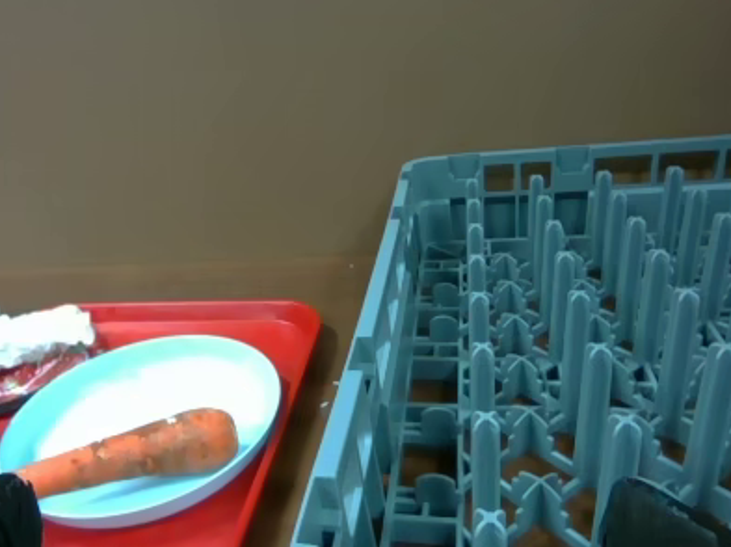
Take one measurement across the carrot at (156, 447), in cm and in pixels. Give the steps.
True size ≈ 12.1 cm
Opposite edges: (17, 469), (237, 435)
Apparent size = √((237 − 17)² + (469 − 435)²) = 223 px
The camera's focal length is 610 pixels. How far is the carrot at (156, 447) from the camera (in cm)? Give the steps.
Distance = focal length × true size / apparent size = 610 × 12.1 / 223 = 33.1 cm
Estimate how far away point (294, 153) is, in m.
0.60
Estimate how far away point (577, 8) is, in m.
0.50
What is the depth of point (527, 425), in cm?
32.9
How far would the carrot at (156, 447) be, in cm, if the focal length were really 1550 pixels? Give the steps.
Distance = focal length × true size / apparent size = 1550 × 12.1 / 223 = 84.1 cm
